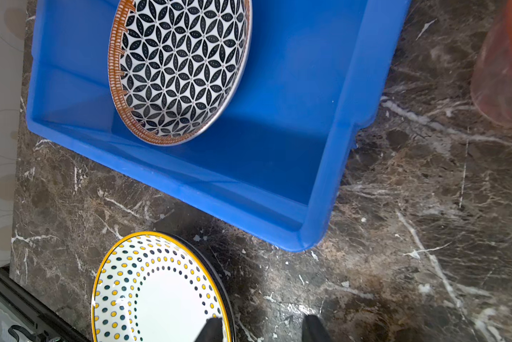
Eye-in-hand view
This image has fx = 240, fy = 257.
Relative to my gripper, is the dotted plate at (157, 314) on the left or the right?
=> Left
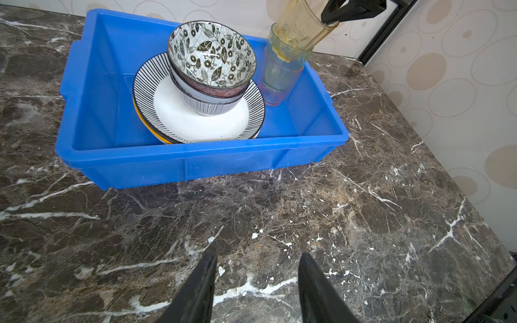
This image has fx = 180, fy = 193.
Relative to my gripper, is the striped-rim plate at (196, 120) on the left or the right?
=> Left
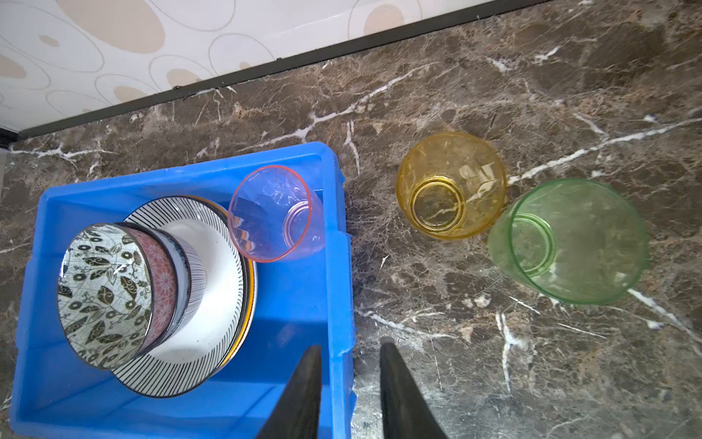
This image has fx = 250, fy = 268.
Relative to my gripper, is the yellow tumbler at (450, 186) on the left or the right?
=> Right
